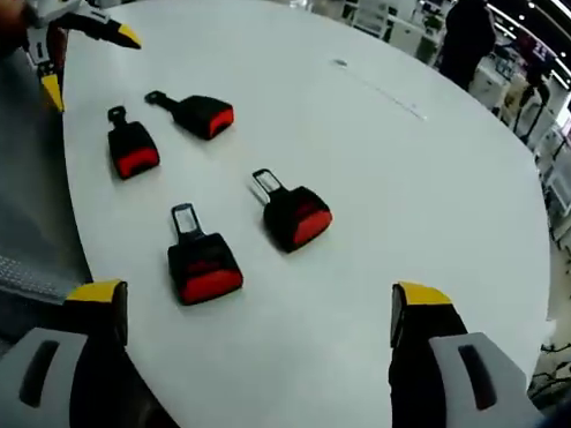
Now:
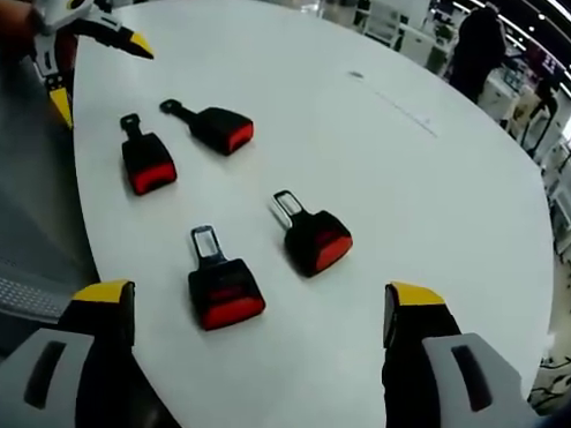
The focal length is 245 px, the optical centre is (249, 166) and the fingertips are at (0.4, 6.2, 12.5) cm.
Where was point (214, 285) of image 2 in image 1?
[192, 259]
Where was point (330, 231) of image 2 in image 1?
[308, 206]
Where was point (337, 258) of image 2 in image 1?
[317, 234]
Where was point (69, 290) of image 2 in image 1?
[56, 269]
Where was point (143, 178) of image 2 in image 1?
[127, 162]
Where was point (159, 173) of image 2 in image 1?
[143, 157]
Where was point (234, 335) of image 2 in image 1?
[213, 309]
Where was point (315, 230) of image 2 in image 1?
[294, 205]
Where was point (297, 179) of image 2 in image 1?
[277, 159]
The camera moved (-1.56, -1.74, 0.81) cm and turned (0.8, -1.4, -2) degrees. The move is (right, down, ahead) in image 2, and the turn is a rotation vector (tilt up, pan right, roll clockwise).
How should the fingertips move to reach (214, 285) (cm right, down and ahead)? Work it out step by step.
In image 1: (192, 259)
Lens distortion: too large to triangulate
Estimated depth ≈ 16.2 cm
Right of the camera ≈ -2.5 cm
Down from the camera ≈ 8.7 cm
From the fingertips = (right, down, depth) − fingertips = (-2.5, 8.7, 16.2) − (0.4, 6.2, 12.5) = (-2.9, 2.5, 3.7) cm
Would closing now pinch that exact spot? no
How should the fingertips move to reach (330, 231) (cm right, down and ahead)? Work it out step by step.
In image 1: (308, 206)
Lens distortion: too large to triangulate
Estimated depth ≈ 19.5 cm
Right of the camera ≈ 6.9 cm
Down from the camera ≈ 5.5 cm
From the fingertips = (right, down, depth) − fingertips = (6.9, 5.5, 19.5) − (0.4, 6.2, 12.5) = (6.5, -0.7, 7.0) cm
Would closing now pinch that exact spot? no
